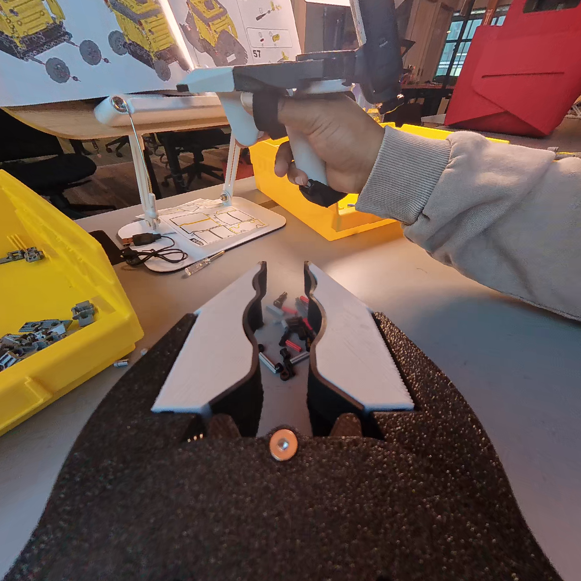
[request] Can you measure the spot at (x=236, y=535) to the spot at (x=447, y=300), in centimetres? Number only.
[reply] 30.2
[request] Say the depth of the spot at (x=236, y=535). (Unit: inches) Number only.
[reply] 1.6
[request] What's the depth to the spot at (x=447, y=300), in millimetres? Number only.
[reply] 276
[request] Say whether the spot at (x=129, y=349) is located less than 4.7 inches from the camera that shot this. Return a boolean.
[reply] False
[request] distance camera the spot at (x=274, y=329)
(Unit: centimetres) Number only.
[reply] 23.8
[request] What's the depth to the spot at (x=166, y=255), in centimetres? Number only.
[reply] 31.9
